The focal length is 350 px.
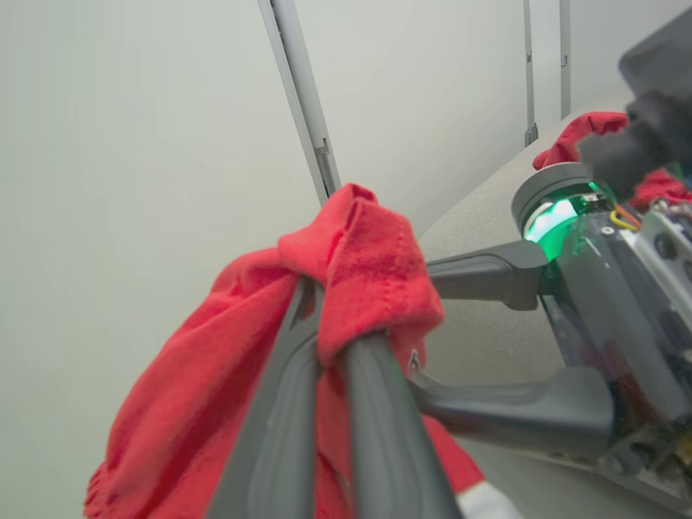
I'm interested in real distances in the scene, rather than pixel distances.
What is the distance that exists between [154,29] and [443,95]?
76.8 centimetres

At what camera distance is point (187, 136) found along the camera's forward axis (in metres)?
0.528

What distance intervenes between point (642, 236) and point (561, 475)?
59.4 centimetres

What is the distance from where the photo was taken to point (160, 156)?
508mm

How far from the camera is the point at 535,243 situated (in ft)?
0.481

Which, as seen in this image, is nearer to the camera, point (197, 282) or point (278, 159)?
point (197, 282)

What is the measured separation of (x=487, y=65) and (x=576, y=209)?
121.8 cm

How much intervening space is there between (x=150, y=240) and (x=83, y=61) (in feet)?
0.816

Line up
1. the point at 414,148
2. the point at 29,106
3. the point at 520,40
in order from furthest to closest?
the point at 520,40 → the point at 414,148 → the point at 29,106

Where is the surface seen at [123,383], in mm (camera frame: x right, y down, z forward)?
(-344, 192, 533)

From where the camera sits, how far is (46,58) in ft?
1.290

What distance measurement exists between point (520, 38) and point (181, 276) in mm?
1418

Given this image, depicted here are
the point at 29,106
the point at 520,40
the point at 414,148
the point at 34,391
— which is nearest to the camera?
the point at 29,106

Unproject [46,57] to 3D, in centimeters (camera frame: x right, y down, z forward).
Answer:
(-36.4, -24.6, 39.3)

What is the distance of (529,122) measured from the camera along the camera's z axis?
144.2 cm

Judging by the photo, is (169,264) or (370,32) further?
(370,32)

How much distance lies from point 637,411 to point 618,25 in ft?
4.854

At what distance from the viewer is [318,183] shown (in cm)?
72.9

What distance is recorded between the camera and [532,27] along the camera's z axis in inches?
49.31

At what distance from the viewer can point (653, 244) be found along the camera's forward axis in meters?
0.103

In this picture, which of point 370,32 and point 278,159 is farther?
point 370,32

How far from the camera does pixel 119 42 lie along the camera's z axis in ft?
1.447

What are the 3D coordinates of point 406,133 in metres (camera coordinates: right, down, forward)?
(0.159, -0.328, 0.902)
